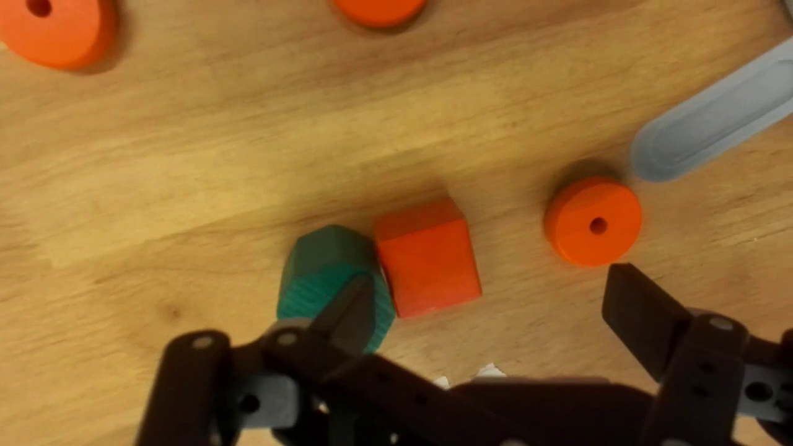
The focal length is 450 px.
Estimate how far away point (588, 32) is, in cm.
16.6
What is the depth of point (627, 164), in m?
0.183
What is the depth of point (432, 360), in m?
0.205
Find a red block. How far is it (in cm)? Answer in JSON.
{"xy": [433, 266], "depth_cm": 15.7}
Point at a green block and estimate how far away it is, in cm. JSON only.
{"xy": [331, 254], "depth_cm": 15.4}
